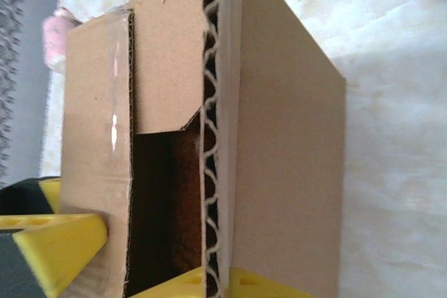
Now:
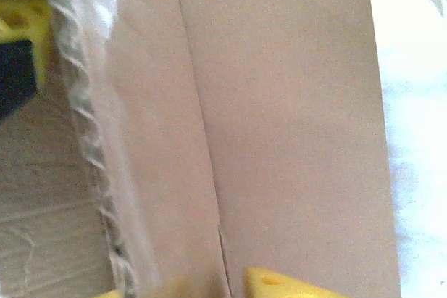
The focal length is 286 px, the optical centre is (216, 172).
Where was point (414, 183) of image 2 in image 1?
[427, 203]
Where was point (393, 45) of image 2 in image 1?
[394, 35]
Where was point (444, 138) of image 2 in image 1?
out of view
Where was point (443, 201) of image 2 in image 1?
out of view
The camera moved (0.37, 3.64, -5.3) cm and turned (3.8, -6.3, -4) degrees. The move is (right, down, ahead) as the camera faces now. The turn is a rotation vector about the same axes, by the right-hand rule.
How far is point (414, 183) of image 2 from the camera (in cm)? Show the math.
Match in image 1: (427, 203)
Lens distortion: small
Without the rotation = (427, 203) rotated by (-3.8, 6.3, 4) degrees = (479, 244)
Parallax in x = 479 − 414 = 65 px
Pixels from centre = 479 − 216 = 263 px
Depth = (focal length × move right − pixels from centre × move ahead) / parallax = (286 × 0.37 − 263 × (-5.3)) / 65 = (105.82 − (-1393.9)) / 65 = 1499.72 / 65 = 23.1 cm
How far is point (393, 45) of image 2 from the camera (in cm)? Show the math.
Match in image 1: (394, 35)
Lens distortion: small
Without the rotation = (394, 35) rotated by (-3.8, 6.3, 4) degrees = (444, 62)
Parallax in x = 444 − 393 = 51 px
Pixels from centre = 444 − 216 = 228 px
Depth = (focal length × move right − pixels from centre × move ahead) / parallax = (286 × 0.37 − 228 × (-5.3)) / 51 = (105.82 − (-1208.4)) / 51 = 1314.22 / 51 = 25.8 cm
